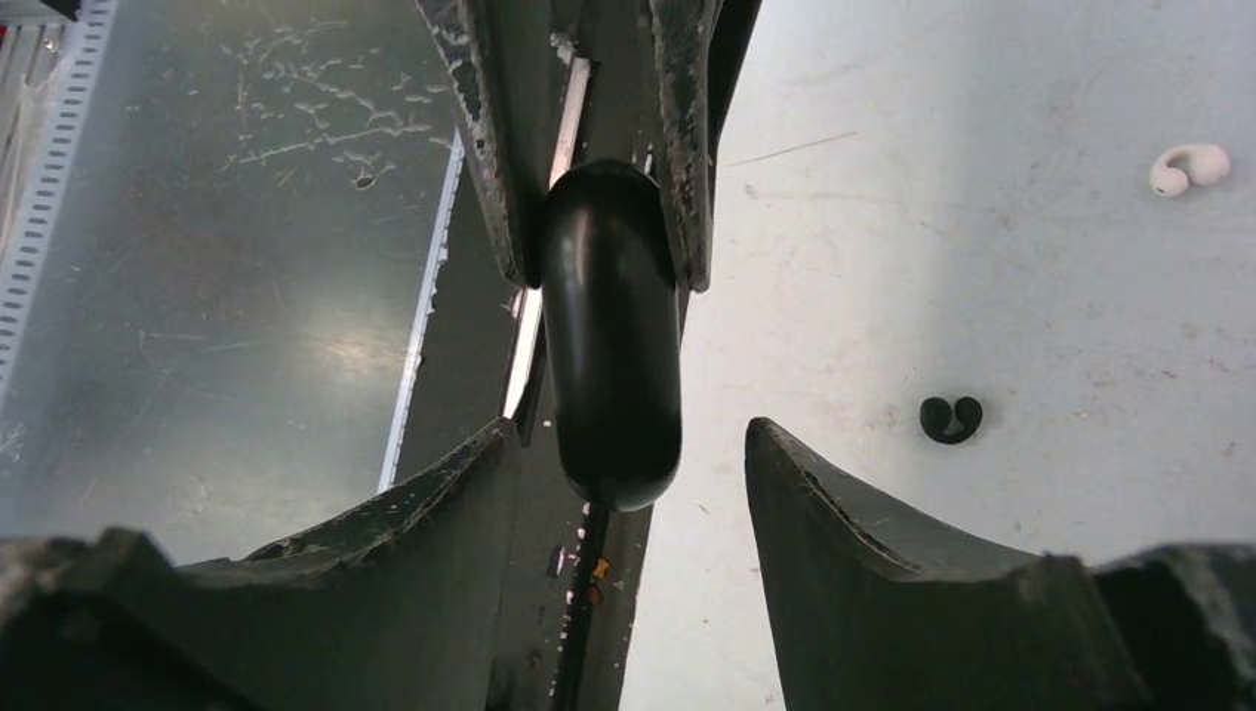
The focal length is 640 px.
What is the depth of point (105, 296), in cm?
45.4
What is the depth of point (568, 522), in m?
0.34
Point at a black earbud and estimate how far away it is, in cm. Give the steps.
Position in the image: (939, 415)
Edges: (920, 420), (981, 420)
Size in the image = 981 - 920 = 61 px
True size: about 2.7 cm
Depth = focal length * true size / size in the image = 640 * 2.7 / 61 = 28.3 cm
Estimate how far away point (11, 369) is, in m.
0.47
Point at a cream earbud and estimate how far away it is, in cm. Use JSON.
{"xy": [1201, 156], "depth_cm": 27.9}
